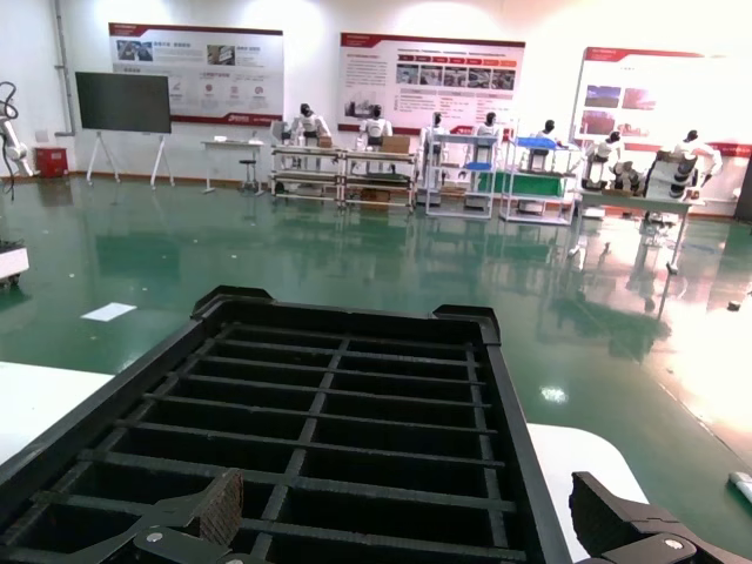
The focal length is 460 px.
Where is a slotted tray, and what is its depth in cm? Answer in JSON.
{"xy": [341, 413], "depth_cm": 41.3}
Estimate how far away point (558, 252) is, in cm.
477.8
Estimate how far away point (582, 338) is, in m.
2.762
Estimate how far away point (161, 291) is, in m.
3.019
